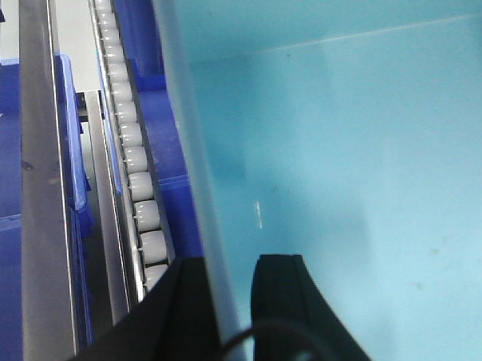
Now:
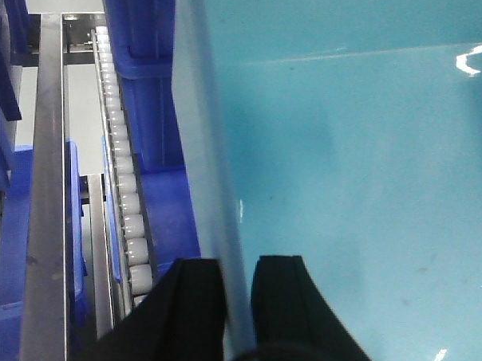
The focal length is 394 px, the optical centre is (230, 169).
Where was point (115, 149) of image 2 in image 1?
[108, 56]
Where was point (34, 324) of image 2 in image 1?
[34, 227]
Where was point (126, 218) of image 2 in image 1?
[123, 128]
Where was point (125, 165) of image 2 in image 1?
[120, 73]
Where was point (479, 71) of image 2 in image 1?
out of view
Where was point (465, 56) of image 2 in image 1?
out of view
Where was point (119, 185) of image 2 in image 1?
[114, 94]
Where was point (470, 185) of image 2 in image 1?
out of view
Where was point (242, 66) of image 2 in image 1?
out of view
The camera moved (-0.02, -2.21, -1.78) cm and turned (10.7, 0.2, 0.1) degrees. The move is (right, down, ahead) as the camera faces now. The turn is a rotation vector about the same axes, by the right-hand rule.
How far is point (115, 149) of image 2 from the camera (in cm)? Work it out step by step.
Same point in image 1: (108, 56)
Lens distortion: small
Without the rotation = (108, 56) rotated by (-10.7, -0.2, -0.1) degrees = (111, 133)
Disparity in y = 133 − 149 = -16 px
Pixels from centre = 133 − 169 = -36 px
Depth = (focal length × move down − pixels from centre × move ahead) / disparity = (394 × (-2.21) − (-36) × (-1.78)) / (-16) = (-870.74 − 64.08) / (-16) = -934.82 / (-16) = 58.4 cm
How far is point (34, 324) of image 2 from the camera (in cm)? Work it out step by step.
Same point in image 1: (34, 227)
Lens distortion: small
Without the rotation = (34, 227) rotated by (-10.7, -0.2, -0.1) degrees = (23, 306)
Disparity in y = 306 − 324 = -18 px
Pixels from centre = 306 − 169 = 137 px
Depth = (focal length × move down − pixels from centre × move ahead) / disparity = (394 × (-2.21) − 137 × (-1.78)) / (-18) = (-870.74 − (-243.86)) / (-18) = -626.88 / (-18) = 34.8 cm
